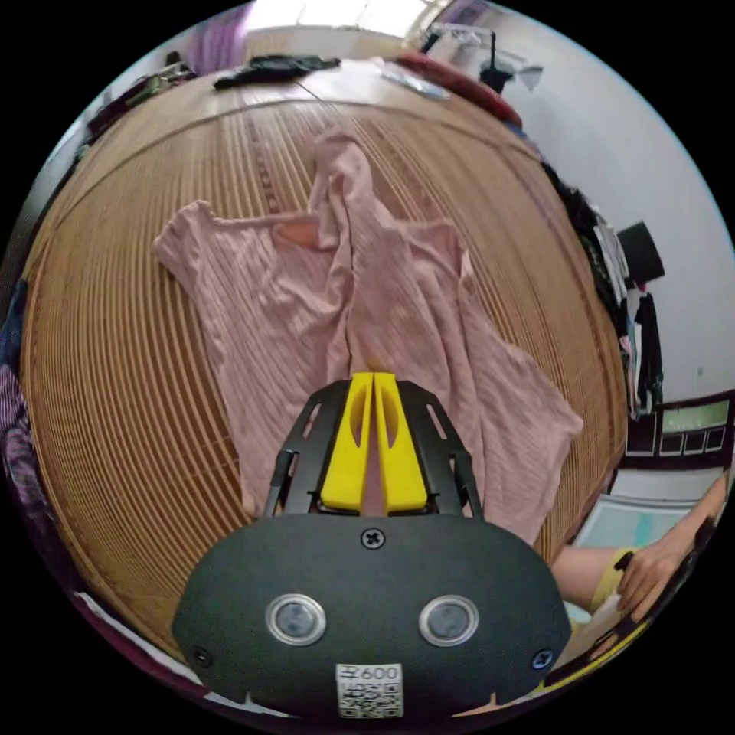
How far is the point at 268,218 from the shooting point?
208mm

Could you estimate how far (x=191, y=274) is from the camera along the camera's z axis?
180mm

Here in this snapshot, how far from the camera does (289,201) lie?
0.213 metres

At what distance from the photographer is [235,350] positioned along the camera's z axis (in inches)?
7.94

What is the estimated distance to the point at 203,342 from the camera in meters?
0.187

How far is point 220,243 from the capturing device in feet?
0.630

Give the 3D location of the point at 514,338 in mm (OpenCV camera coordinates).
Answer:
(243, -62, 317)

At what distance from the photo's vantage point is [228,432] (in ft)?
0.608

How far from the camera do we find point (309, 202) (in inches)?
8.49

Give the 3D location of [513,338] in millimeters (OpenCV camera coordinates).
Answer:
(241, -62, 317)

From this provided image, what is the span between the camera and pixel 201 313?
0.187 m

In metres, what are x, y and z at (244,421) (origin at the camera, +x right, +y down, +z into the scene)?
(-0.131, 0.048, 0.196)
